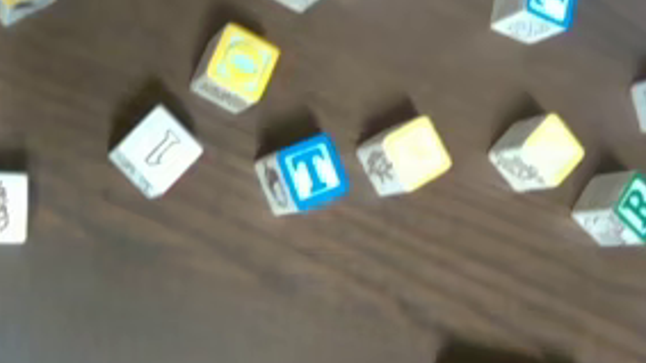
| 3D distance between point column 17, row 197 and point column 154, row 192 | 6.3 centimetres |
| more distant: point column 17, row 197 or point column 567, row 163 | Point column 567, row 163 |
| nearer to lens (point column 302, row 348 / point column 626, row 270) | Point column 302, row 348 |
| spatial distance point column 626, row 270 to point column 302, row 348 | 21.3 centimetres |
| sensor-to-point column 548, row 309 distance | 45.7 centimetres |
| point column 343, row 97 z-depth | 41.5 centimetres |
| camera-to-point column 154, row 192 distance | 33.8 centimetres |
